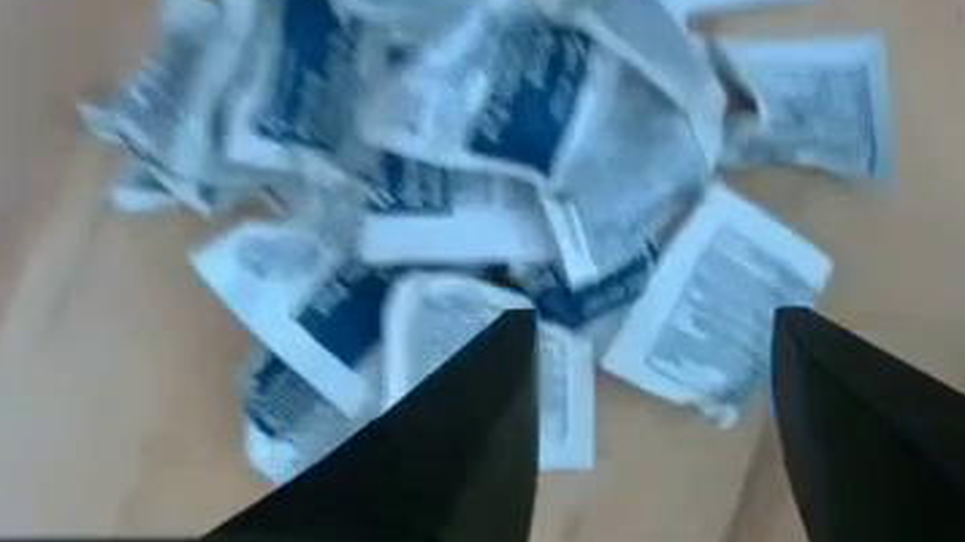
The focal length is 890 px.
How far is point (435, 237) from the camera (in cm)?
18.8
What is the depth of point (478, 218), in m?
0.19
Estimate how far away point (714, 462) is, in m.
0.21
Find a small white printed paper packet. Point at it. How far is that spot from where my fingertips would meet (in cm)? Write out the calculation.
Where the fingertips would meet: at (675, 362), depth ≈ 10.9 cm
Small white printed paper packet: at (744, 269), depth ≈ 21.2 cm
Forward = object depth − fingertip depth = 21.2 − 10.9 = 10.3 cm
Right of the fingertips ≈ 2.6 cm
Down from the fingertips ≈ -0.5 cm
Distance = √(forward² + right² + down²) = √(10.3² + 2.6² + (-0.5)²) = 10.6 cm
